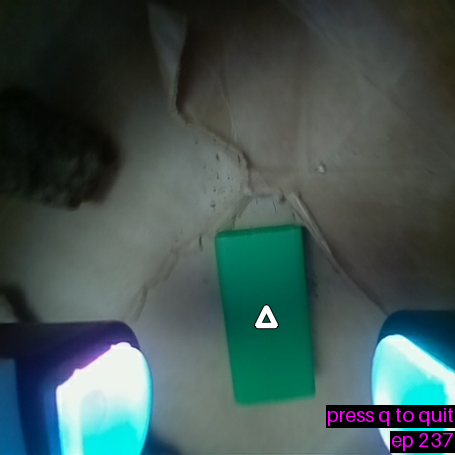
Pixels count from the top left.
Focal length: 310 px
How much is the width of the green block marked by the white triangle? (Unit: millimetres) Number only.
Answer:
29
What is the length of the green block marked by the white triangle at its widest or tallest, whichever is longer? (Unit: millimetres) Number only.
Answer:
60
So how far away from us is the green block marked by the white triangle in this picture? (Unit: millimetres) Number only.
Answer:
105
